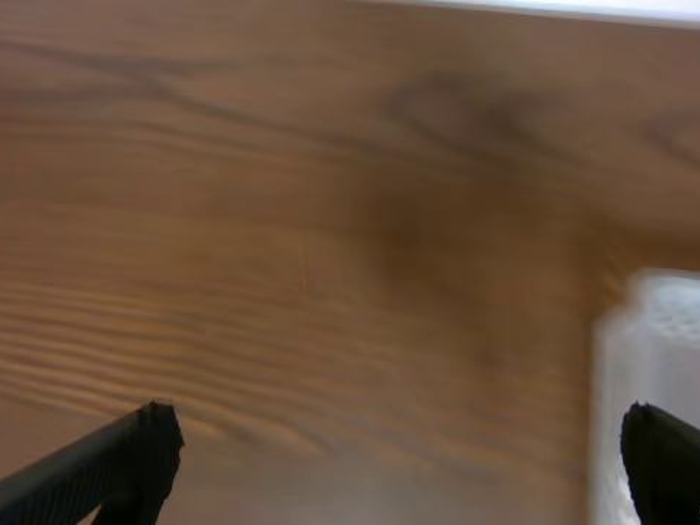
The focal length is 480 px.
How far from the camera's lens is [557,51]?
0.358 m

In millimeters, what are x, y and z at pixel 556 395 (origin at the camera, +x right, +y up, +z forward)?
(131, -85, 288)

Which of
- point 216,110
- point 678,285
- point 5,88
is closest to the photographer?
point 678,285

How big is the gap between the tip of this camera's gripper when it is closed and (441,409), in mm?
215

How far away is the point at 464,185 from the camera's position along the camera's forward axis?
1.104 ft

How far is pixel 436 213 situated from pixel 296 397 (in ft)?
0.514

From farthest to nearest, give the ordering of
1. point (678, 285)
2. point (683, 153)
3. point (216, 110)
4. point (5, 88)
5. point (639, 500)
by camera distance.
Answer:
point (5, 88) → point (216, 110) → point (683, 153) → point (678, 285) → point (639, 500)

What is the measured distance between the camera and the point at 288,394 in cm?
31.2

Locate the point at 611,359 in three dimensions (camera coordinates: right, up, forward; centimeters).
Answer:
(16.9, -6.3, 29.0)

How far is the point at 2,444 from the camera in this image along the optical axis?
32.9cm

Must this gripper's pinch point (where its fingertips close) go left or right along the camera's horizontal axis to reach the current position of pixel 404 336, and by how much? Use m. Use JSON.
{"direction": "right", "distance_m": 0.028}

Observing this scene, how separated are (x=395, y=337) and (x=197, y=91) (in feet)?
0.828

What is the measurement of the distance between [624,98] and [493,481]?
292 mm

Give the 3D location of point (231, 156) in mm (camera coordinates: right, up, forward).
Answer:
(-89, 80, 369)

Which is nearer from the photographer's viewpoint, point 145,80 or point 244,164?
point 244,164

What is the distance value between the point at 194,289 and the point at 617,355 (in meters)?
0.288

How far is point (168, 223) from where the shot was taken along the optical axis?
35.9cm

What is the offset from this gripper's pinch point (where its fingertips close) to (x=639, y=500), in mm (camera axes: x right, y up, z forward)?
(46, -11, -12)

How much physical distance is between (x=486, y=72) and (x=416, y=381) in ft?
0.791

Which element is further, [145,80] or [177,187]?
[145,80]

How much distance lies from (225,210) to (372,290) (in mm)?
125

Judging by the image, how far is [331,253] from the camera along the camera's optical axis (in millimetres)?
336

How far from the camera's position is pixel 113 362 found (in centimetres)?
33.5

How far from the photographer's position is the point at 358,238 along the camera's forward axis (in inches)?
13.23

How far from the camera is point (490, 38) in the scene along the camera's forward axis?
0.369 meters

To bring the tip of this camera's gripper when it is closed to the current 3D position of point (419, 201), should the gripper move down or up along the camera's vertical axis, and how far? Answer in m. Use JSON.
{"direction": "up", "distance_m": 0.077}
